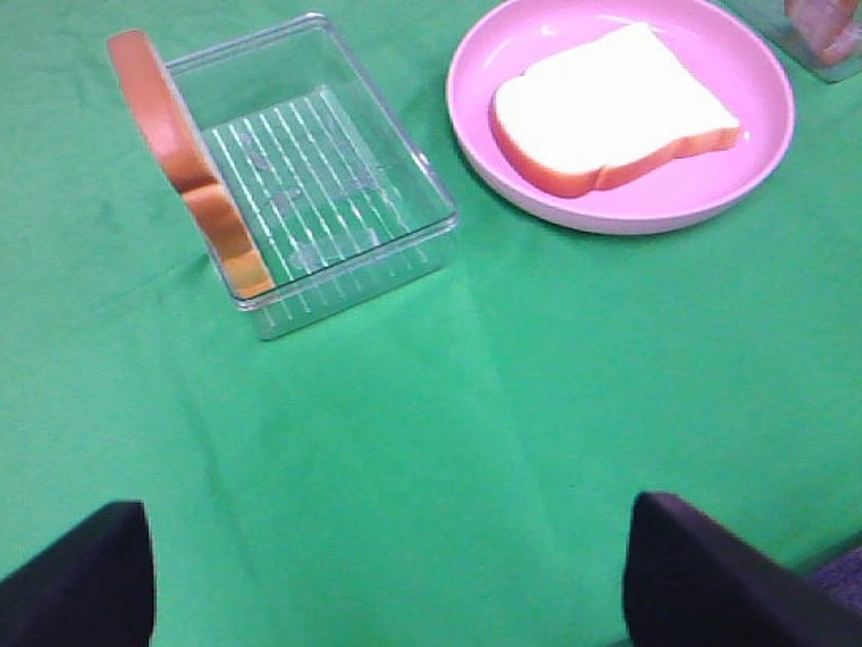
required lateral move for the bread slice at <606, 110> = right
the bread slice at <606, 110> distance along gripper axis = 0.406 meters
